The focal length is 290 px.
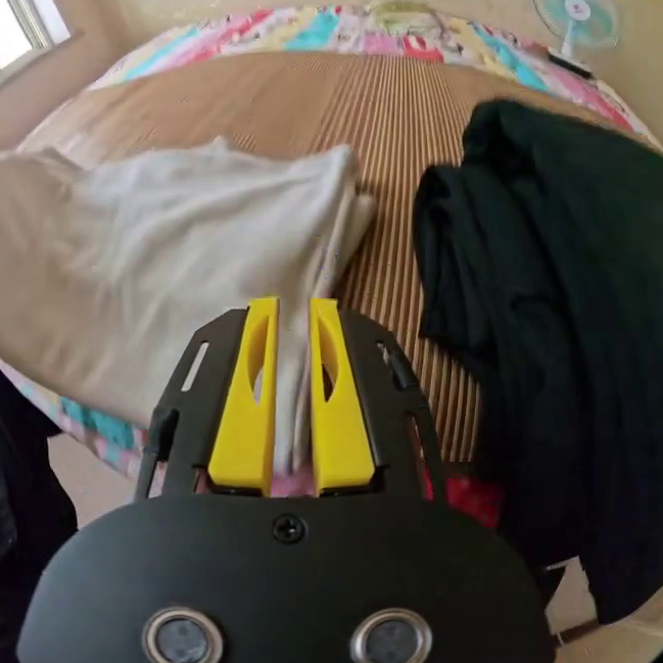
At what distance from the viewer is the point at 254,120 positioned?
0.44m

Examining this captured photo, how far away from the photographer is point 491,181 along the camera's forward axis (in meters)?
0.21

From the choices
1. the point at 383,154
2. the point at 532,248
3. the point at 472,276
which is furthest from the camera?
the point at 383,154

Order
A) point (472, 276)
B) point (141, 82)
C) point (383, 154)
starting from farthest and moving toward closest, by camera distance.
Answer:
point (141, 82)
point (383, 154)
point (472, 276)

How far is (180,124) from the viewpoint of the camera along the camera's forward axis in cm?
45.5

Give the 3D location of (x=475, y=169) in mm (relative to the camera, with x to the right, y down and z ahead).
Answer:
(140, -145, 226)

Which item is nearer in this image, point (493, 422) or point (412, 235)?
point (493, 422)

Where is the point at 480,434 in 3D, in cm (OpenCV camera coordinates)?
(13.9, 9.5, 24.1)

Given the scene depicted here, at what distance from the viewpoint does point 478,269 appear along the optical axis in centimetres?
23.6

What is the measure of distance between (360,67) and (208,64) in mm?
512

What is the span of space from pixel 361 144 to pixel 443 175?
0.708 ft

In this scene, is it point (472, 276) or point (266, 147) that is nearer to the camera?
point (472, 276)

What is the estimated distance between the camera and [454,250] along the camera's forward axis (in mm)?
276

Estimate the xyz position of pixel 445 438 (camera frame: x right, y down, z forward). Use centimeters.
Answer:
(10.6, 9.7, 24.4)

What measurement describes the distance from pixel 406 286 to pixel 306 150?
279mm

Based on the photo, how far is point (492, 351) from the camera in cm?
23.7

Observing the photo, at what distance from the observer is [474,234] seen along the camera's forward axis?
0.766ft

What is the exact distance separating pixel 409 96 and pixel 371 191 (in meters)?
0.36

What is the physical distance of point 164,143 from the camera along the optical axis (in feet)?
1.40

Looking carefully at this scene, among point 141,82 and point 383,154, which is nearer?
point 383,154

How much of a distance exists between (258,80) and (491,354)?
2.538 ft

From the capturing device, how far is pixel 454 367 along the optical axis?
27.1cm

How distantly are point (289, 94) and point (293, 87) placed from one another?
4.4cm
